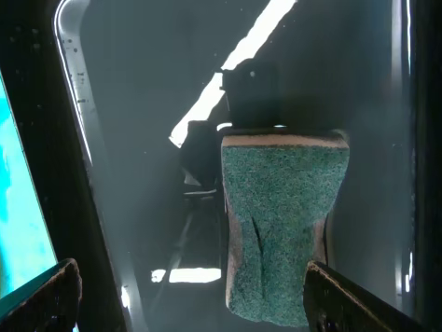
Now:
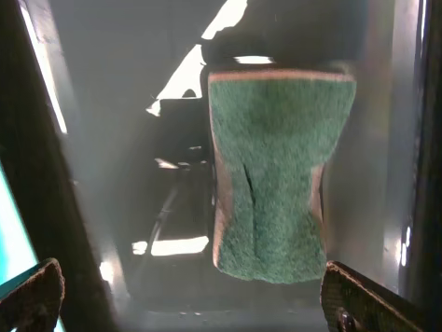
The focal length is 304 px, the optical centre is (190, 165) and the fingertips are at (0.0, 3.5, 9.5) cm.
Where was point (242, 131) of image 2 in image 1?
[250, 189]
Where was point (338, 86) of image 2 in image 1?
[332, 153]
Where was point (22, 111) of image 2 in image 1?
[63, 166]
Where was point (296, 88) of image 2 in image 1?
[295, 154]
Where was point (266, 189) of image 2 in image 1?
[271, 240]
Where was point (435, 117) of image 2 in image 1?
[426, 177]
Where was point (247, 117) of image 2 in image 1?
[254, 178]
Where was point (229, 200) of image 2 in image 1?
[240, 247]
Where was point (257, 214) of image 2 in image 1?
[264, 261]
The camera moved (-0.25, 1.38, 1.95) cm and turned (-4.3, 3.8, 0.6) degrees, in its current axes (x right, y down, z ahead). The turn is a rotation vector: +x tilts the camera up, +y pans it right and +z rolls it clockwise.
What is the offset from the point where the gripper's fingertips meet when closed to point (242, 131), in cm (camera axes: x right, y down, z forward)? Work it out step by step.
Match in image 1: (250, 189)
Lens distortion: small
Without the rotation = (250, 189) rotated by (4.3, -3.8, -0.6) degrees = (229, 165)
Parallax in y = 165 − 131 = 34 px
Pixels from centre = 165 − 165 = 0 px
Depth = (focal length × move down − pixels from centre × move ahead) / parallax = (304 × 1.38 − 0 × 1.95) / 34 = (419.52 − 0) / 34 = 419.52 / 34 = 12.3 cm
Right of the camera = (x − centre x) × depth / focal length = (242 − 190) × 12.3 / 304 = 2.1 cm
Down from the camera = (y − centre y) × depth / focal length = (131 − 165) × 12.3 / 304 = -1.4 cm
From the fingertips = (right, down, depth) − fingertips = (2.1, -1.4, 12.3) − (0.0, 3.5, 9.5) = (2.1, -4.9, 2.8) cm
Between the fingers? no
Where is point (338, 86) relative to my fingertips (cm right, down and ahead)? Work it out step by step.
Match in image 1: (332, 153)
Lens distortion: small
Without the rotation = (332, 153) rotated by (4.3, -3.8, -0.6) degrees = (309, 129)
Parallax in y = 129 − 86 = 43 px
Pixels from centre = 129 − 165 = -36 px
Depth = (focal length × move down − pixels from centre × move ahead) / parallax = (304 × 1.38 − (-36) × 1.95) / 43 = (419.52 − (-70.2)) / 43 = 489.72 / 43 = 11.4 cm
Right of the camera = (x − centre x) × depth / focal length = (338 − 190) × 11.4 / 304 = 5.5 cm
Down from the camera = (y − centre y) × depth / focal length = (86 − 165) × 11.4 / 304 = -3.0 cm
From the fingertips = (right, down, depth) − fingertips = (5.5, -3.0, 11.4) − (0.0, 3.5, 9.5) = (5.5, -6.5, 1.9) cm
Between the fingers? no
